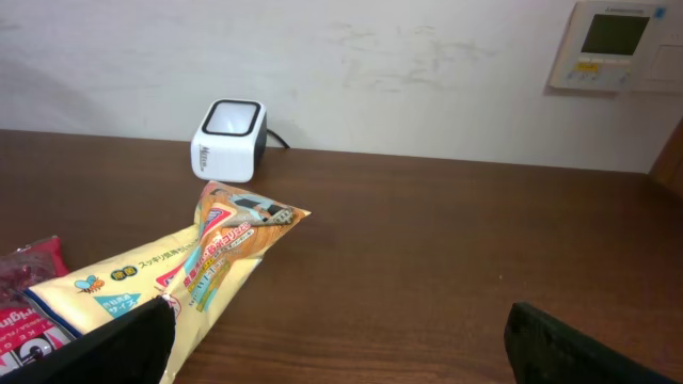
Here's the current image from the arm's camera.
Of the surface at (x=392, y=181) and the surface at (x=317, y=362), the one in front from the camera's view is the surface at (x=317, y=362).
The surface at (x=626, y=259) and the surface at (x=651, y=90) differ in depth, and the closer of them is the surface at (x=626, y=259).
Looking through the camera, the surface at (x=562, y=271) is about 0.378 m away.
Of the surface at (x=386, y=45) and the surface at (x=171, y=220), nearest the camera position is the surface at (x=171, y=220).
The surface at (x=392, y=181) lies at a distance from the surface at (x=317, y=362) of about 0.329 m.
